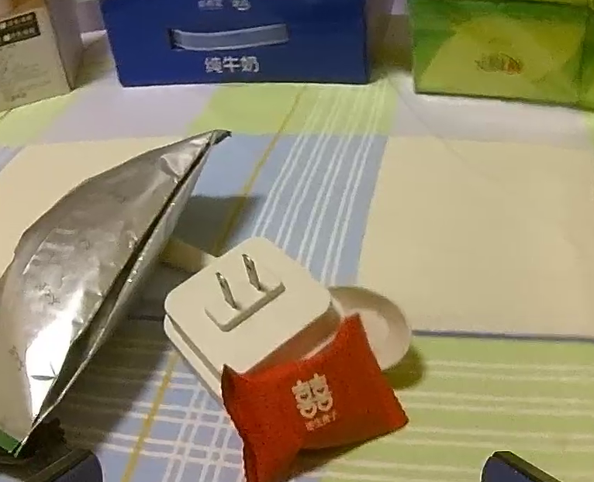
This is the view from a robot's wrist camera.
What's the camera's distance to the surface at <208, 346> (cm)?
21.6 cm
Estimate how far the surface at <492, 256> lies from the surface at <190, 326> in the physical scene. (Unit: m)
0.154 m
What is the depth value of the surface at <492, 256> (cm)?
28.2 cm
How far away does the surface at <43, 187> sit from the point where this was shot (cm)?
38.2 cm
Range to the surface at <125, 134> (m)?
0.425 m
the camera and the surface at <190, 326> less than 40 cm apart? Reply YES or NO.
YES
